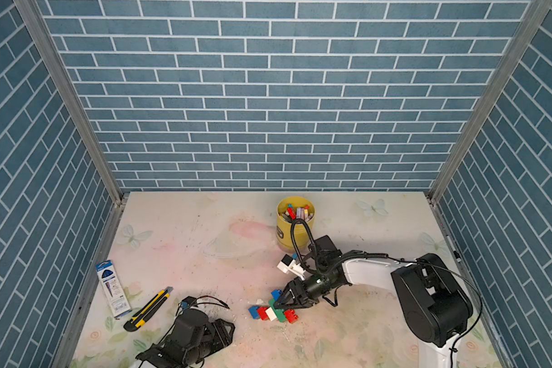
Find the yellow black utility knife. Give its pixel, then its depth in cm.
(138, 320), 90.8 cm
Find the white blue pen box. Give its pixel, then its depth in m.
(115, 295), 0.959 m
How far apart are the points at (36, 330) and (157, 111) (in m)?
0.674
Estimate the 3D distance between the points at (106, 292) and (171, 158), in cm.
48.0
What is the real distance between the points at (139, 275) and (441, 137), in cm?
105.5
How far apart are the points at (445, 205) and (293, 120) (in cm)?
65.6
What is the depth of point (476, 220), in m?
1.048
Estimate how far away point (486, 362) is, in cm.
86.5
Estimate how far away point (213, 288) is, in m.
0.991
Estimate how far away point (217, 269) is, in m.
1.034
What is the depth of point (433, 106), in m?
1.001
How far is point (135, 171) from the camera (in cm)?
119.6
